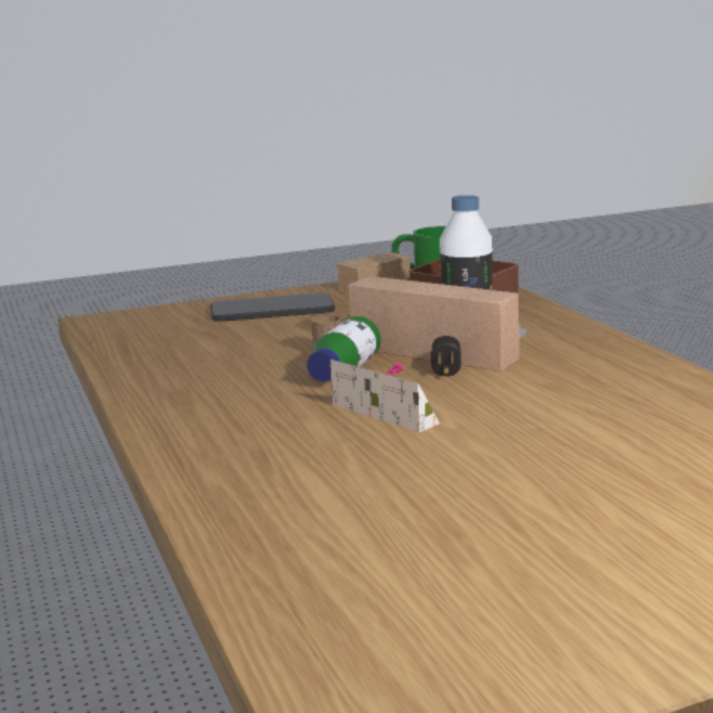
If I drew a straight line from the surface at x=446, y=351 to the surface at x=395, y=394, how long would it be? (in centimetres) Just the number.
13.6
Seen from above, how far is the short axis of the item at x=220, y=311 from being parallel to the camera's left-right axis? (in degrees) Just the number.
82
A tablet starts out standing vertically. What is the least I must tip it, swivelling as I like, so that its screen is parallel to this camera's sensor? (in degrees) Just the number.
18
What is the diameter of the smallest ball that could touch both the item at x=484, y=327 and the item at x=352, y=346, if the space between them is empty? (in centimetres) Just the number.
2.1
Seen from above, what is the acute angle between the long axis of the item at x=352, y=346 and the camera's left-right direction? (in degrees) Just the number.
68
